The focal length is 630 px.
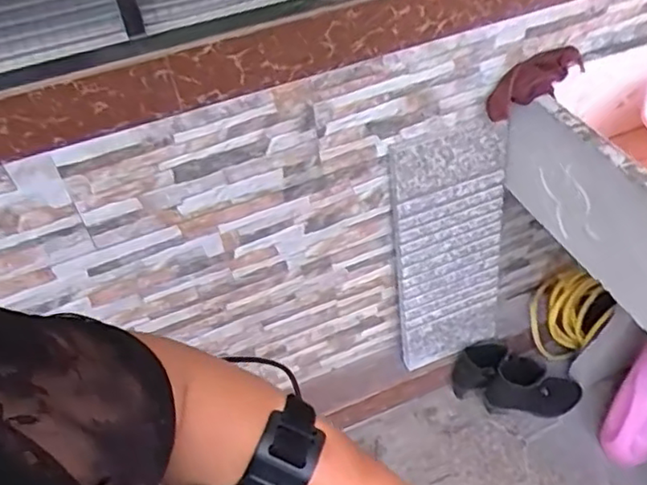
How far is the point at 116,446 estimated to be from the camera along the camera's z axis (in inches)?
10.64

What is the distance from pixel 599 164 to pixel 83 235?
2.723 feet

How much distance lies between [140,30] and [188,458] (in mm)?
650

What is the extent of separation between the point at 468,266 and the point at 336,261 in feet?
1.051

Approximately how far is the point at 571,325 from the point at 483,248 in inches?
15.52

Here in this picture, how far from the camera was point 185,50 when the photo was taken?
0.862 m

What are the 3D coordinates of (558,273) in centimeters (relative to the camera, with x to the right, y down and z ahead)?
(64.1, 8.4, 171.2)

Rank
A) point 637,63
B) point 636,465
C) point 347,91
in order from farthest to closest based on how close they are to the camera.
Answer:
point 636,465 > point 637,63 > point 347,91

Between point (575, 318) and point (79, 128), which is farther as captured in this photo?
point (575, 318)

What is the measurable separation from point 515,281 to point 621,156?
0.731 meters

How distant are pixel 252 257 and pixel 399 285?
1.169ft

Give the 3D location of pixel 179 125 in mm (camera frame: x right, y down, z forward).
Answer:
(-209, -170, 927)

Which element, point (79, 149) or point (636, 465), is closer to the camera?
point (79, 149)

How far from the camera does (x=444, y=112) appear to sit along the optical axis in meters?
1.143

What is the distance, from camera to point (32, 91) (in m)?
0.827

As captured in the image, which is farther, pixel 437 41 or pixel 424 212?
pixel 424 212

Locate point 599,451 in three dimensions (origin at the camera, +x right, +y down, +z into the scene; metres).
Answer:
(0.634, 0.481, 1.444)

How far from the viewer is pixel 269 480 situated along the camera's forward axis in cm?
36.3

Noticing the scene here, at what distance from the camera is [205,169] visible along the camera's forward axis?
1009 mm

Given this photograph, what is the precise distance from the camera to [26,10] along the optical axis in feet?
2.547

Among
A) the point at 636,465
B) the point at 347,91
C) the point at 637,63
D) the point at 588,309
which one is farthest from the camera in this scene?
the point at 588,309

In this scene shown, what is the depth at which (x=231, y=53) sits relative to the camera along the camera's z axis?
89.3cm

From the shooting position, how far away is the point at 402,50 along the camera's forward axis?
39.97 inches
